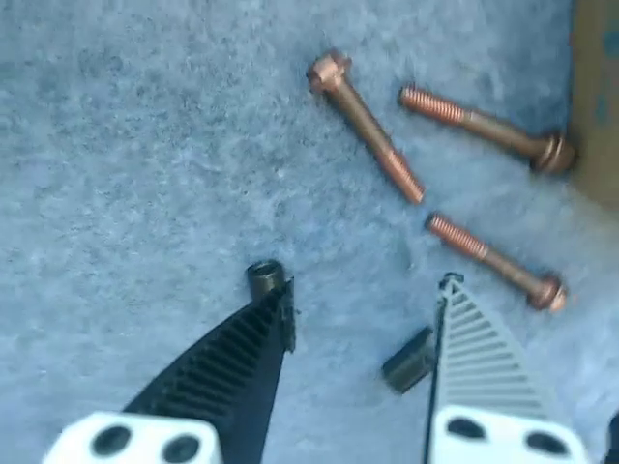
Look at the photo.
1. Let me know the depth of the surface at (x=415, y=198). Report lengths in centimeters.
It's about 19.7 centimeters away.
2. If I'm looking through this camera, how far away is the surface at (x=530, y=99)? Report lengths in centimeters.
I'd say 18.5 centimeters.
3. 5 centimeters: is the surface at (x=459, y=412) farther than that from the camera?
Yes.
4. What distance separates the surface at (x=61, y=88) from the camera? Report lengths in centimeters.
Estimated at 18.9 centimeters.
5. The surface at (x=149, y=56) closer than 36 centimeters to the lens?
Yes.
